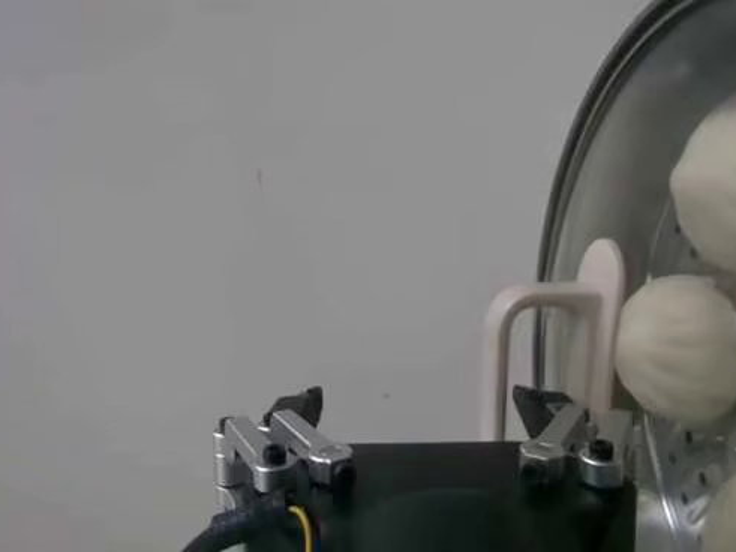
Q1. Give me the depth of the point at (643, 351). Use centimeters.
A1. 24.1 centimeters.

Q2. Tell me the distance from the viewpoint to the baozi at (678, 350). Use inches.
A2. 9.1 inches.

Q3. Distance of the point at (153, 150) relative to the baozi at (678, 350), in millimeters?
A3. 493 millimeters.

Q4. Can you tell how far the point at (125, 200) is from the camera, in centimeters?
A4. 51.4 centimeters.

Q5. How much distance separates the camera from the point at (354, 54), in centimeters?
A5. 51.3 centimeters.

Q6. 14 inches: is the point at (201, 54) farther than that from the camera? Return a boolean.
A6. True

